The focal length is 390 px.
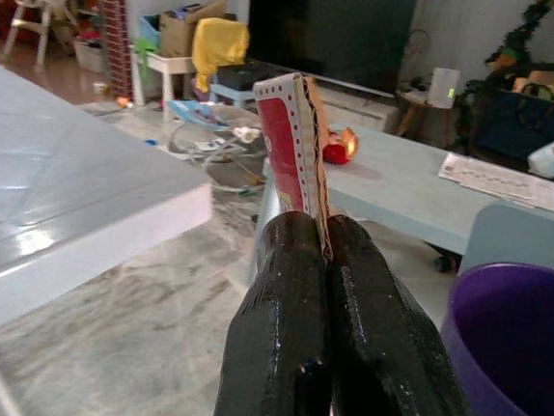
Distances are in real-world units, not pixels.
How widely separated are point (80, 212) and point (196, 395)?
0.757 metres

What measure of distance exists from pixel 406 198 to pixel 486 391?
60.5 centimetres

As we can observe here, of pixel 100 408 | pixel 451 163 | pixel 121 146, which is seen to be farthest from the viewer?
pixel 451 163

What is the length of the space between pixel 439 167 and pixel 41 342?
1.171 meters

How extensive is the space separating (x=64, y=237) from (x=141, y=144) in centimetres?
18.7

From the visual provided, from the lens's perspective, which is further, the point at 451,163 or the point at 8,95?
the point at 451,163

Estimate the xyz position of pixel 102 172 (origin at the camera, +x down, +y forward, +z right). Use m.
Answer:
(-0.036, 0.401, -0.177)

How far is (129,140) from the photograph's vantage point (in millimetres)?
474

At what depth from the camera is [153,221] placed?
337mm

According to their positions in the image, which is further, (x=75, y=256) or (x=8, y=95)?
(x=8, y=95)

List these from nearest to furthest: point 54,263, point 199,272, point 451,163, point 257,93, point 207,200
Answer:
point 257,93
point 54,263
point 207,200
point 451,163
point 199,272

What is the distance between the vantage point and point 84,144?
45.8 centimetres

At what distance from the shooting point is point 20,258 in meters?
0.281

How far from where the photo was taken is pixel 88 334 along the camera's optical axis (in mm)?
1065

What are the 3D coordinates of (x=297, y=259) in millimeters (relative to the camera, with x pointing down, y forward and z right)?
(10, 74, 4)

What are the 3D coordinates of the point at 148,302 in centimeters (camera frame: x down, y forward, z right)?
(28.1, 117.6, -38.2)

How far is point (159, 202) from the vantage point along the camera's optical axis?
35.9cm

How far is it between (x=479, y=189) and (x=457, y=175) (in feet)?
0.266

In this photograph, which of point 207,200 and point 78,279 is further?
point 207,200

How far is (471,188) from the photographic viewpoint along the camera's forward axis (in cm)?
101.1

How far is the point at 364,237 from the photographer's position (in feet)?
0.271

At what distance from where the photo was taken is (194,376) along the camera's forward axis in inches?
38.92

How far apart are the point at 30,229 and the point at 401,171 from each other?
3.012 ft
